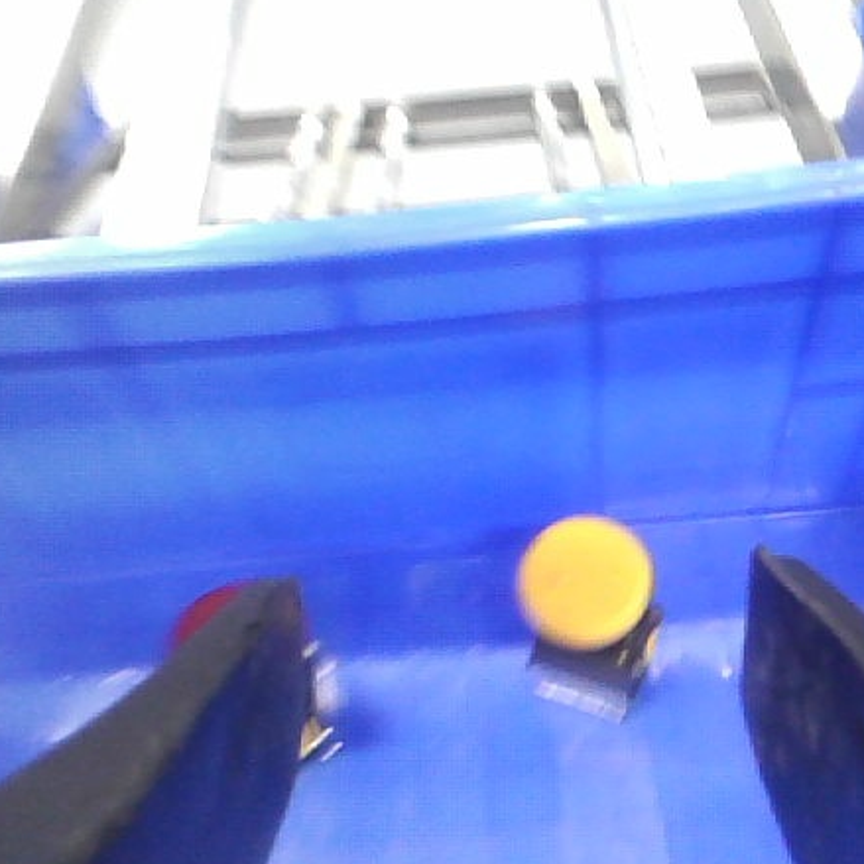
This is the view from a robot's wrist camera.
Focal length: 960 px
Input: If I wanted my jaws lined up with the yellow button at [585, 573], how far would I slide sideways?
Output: Should be 0.8 in right.
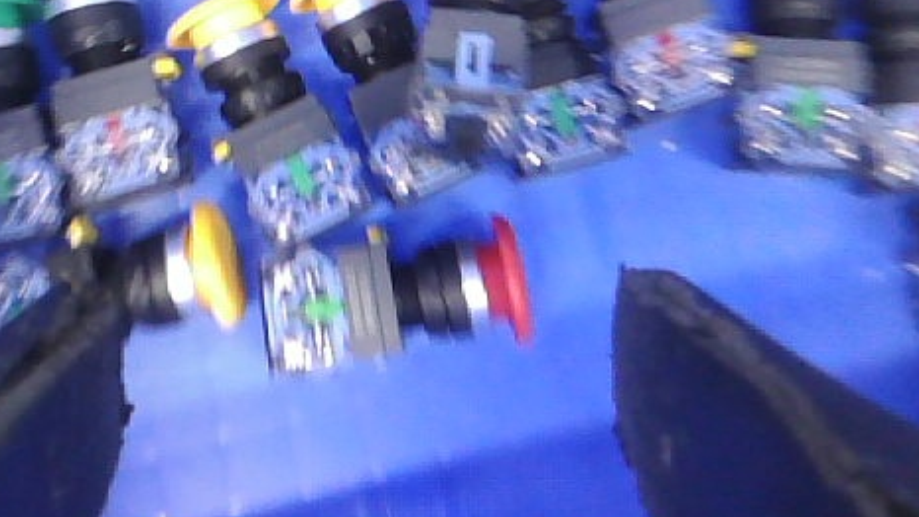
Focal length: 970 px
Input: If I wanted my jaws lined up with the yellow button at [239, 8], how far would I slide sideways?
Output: Should be 1.2 in left.
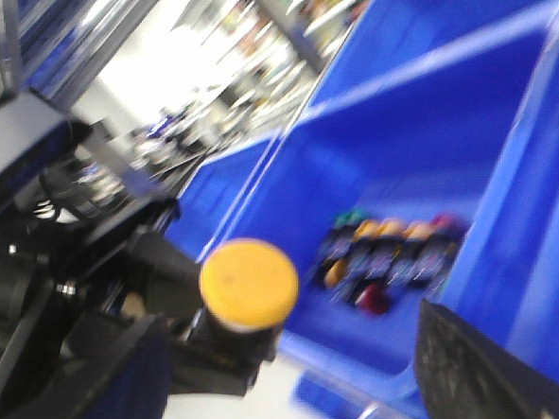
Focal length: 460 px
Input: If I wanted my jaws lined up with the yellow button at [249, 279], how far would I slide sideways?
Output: Should be 0.6 in left.
